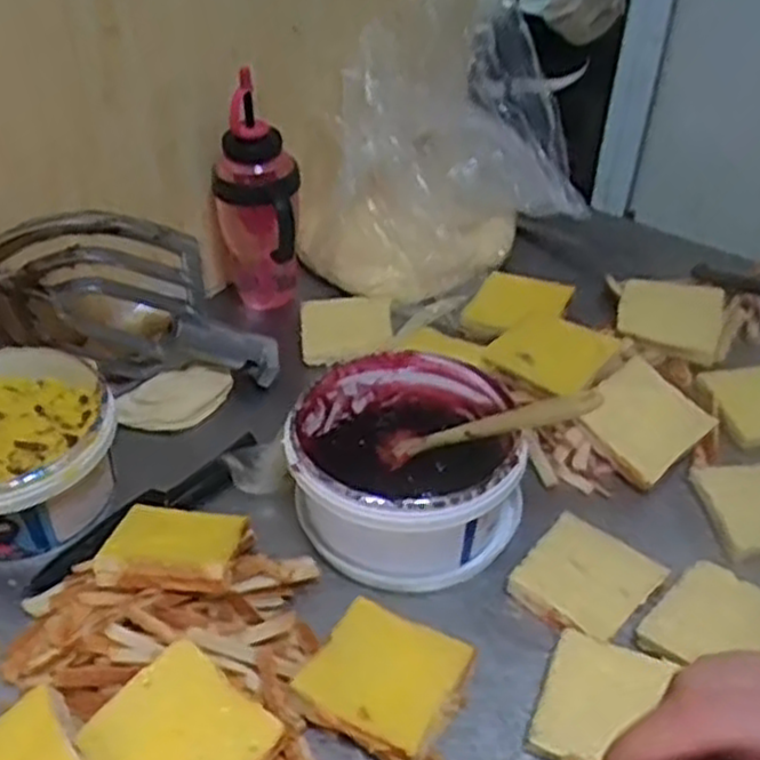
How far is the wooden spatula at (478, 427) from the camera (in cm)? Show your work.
Endpoints: (378, 455), (602, 395)
Real size ≈ 20.1 cm
Apparent size = √((602 - 378)² + (455 - 395)²) = 232 px
Focal length ≈ 880 px
Depth = focal length · real size / apparent size = 880 · 20.1 / 232 = 76.2 cm
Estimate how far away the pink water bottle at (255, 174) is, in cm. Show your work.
Endpoints: (249, 67), (249, 309)
Real size ≈ 27.7 cm
Apparent size = 309 - 67 = 242 px
Depth = focal length · real size / apparent size = 880 · 27.7 / 242 = 100.7 cm
